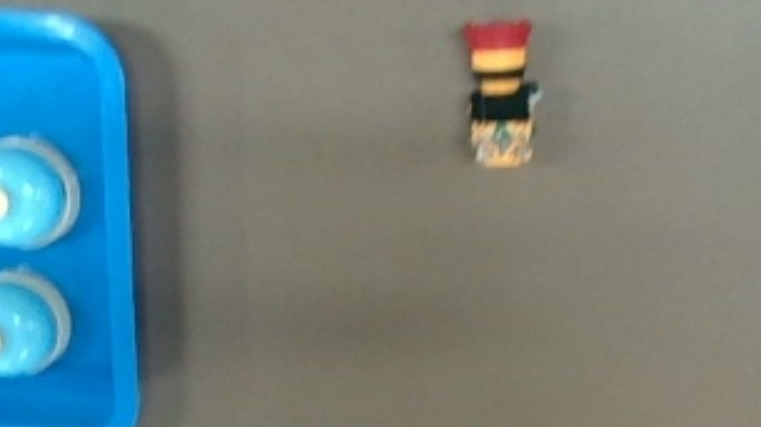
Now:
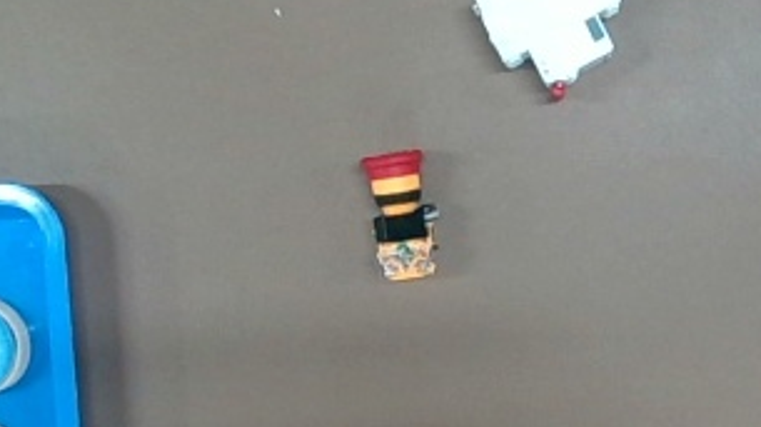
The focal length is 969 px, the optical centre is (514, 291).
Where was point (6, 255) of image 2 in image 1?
[56, 95]
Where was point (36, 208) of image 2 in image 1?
[93, 48]
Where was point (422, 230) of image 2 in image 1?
[523, 113]
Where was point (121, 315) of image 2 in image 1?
[180, 172]
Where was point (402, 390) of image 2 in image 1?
[481, 281]
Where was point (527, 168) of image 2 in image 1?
[644, 52]
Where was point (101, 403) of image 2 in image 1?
[154, 264]
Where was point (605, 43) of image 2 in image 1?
out of view
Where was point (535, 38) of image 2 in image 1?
out of view
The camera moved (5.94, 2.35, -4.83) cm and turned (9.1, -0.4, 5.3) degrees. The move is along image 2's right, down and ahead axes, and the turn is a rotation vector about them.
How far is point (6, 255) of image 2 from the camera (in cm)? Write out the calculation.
Same point in image 1: (56, 95)
Lens distortion: small
With the camera's turn undone = (56, 95) rotated by (-9.1, 0.4, -5.3) degrees = (63, 293)
Parallax in x = 63 - 6 = 57 px
Pixels from centre = 63 - 514 = -451 px
Depth = (focal length * move right - pixels from centre * move ahead) / parallax = (969 * 5.94 - (-451) * (-4.83)) / 57 = (5755.86 - 2178.33) / 57 = 3577.53 / 57 = 62.8 cm
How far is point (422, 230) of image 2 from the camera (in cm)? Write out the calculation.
Same point in image 1: (523, 113)
Lens distortion: small
With the camera's turn undone = (523, 113) rotated by (-9.1, 0.4, -5.3) degrees = (520, 268)
Parallax in x = 520 - 422 = 98 px
Pixels from centre = 520 - 514 = 6 px
Depth = (focal length * move right - pixels from centre * move ahead) / parallax = (969 * 5.94 - 6 * (-4.83)) / 98 = (5755.86 - (-28.98)) / 98 = 5784.84 / 98 = 59.0 cm
